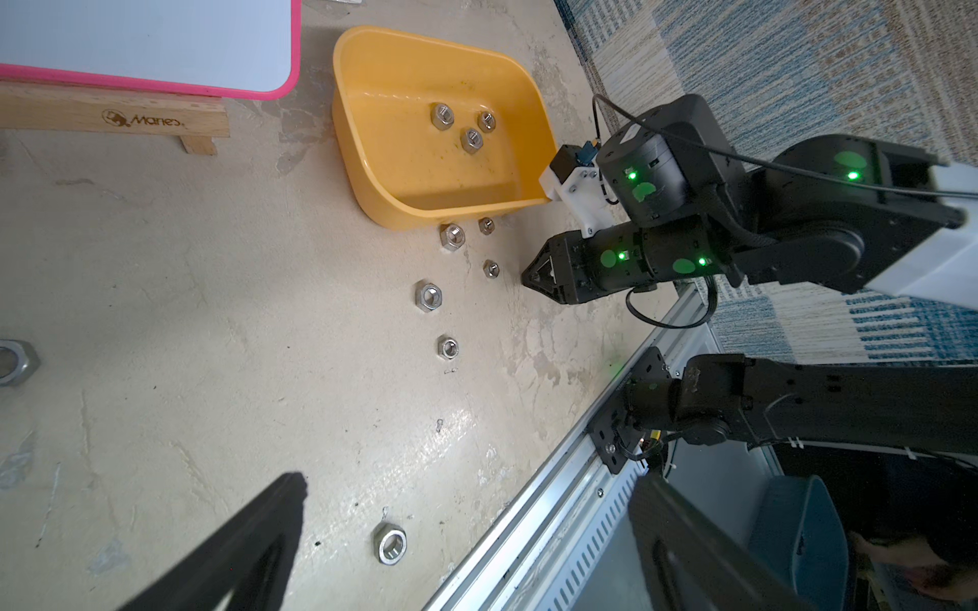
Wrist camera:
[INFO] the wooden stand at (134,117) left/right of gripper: left
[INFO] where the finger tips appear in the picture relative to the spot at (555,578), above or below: above
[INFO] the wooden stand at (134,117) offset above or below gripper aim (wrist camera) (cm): up by 9
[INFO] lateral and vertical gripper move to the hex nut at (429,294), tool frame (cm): left by 4, then down by 7
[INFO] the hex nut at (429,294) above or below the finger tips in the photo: above
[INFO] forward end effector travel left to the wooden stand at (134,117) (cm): 16
